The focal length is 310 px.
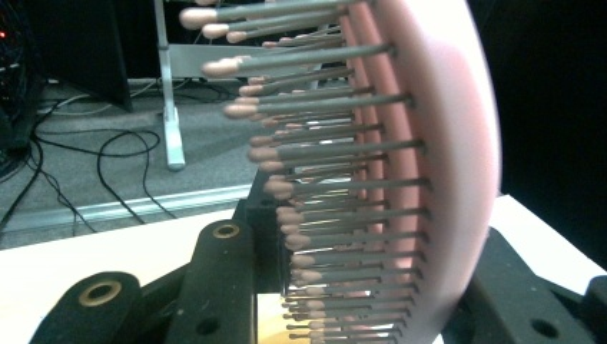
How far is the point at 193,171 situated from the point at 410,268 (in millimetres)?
1375

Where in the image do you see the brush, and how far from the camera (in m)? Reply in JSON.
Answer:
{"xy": [437, 164], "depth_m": 0.050}

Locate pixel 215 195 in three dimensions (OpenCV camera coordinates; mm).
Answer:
(-355, 93, 1254)

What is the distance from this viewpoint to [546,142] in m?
0.858

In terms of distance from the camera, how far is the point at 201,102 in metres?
1.794

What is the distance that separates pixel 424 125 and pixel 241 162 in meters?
1.431

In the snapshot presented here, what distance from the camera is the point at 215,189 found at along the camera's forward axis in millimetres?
1282

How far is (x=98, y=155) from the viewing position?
1315 millimetres

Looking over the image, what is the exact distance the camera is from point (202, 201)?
1.220 meters

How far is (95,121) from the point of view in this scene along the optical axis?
1491 mm

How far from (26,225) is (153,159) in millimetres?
485

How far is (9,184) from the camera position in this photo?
1129mm

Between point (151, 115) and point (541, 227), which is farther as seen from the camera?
point (151, 115)

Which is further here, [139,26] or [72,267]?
[139,26]

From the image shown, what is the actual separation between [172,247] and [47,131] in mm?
1462

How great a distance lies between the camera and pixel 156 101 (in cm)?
171.8

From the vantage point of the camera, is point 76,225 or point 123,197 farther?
point 123,197

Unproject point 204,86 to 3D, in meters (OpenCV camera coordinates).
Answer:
(-0.621, -0.535, 1.937)
